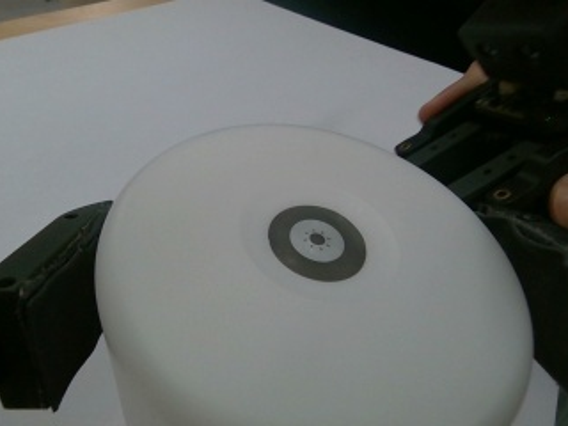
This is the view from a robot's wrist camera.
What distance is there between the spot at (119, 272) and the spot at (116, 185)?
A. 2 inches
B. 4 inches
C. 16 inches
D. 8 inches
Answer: D.
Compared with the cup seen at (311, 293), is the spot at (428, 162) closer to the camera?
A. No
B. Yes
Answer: A.
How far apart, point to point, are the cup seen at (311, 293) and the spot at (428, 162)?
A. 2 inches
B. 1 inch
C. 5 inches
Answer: C.
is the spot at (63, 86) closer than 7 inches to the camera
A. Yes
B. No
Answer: B.
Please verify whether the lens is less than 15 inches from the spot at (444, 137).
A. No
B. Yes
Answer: B.
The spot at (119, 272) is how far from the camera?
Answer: 2 inches
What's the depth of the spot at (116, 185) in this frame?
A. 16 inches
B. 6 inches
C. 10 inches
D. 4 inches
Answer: C.
